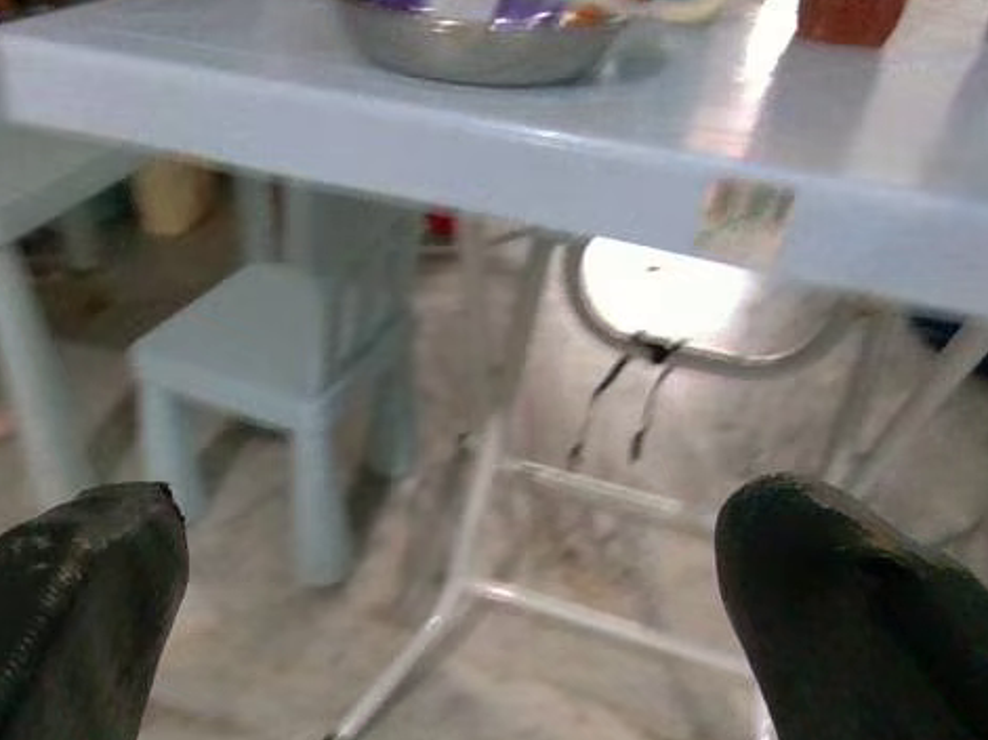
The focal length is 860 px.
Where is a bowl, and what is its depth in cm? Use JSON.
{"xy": [417, 45], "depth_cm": 36.5}
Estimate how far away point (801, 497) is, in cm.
9.0
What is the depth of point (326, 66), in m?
0.390
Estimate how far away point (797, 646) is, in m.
0.085
